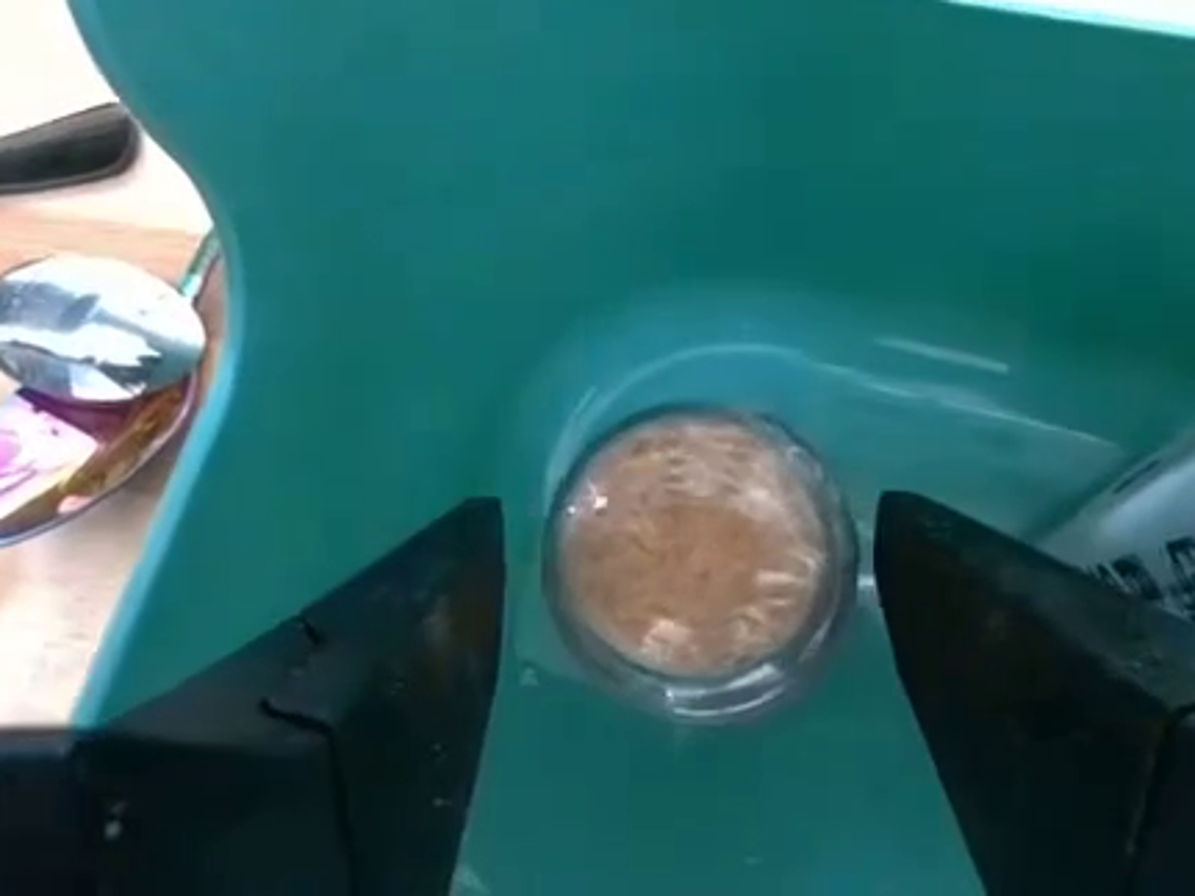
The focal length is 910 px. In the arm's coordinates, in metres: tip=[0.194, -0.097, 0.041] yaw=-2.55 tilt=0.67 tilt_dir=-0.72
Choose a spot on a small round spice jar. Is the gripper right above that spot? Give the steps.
Small round spice jar: at (697, 558)
Going straight down, the gripper lands at: (713, 545)
Offset right in the picture ≈ -0.002 m
Offset up in the picture ≈ -0.002 m
Picture right, in the arm's axes = (cos(yaw), sin(yaw)) = (cos(-2.55), sin(-2.55)) = (-0.830, -0.558)
Picture up, in the arm's axes = (-sin(yaw), cos(yaw)) = (0.558, -0.830)
Move = offset right * picture right + offset up * picture up = -0.002 * (-0.830, -0.558) + (-0.002) * (0.558, -0.830) = (0.001, 0.003) m
Goal = tip + move = (0.194, -0.097) + (0.001, 0.003) = (0.195, -0.094) m
Length of the move = sqrt(0.001^2 + 0.003^2) = 0.003 m
Lined up (within 0.02 m)? 0.003 < 0.02, so yes
